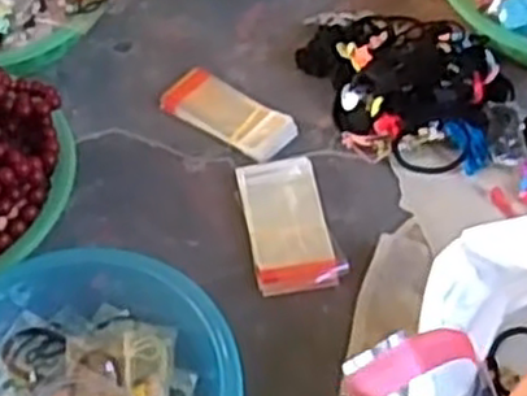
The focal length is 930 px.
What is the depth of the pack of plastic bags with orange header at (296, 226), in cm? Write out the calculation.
Edge pixels: (278, 160), (304, 291)
True size ≈ 11.2 cm
Size in pixels = √((304 − 278)² + (291 − 160)²) = 134 px
Distance = focal length × true size / size in pixels = 930 × 11.2 / 134 = 77.7 cm
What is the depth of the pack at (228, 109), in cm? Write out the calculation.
Edge pixels: (172, 83), (287, 146)
True size ≈ 12.2 cm
Size in pixels = √((287 − 172)² + (146 − 83)²) = 131 px
Distance = focal length × true size / size in pixels = 930 × 12.2 / 131 = 86.6 cm
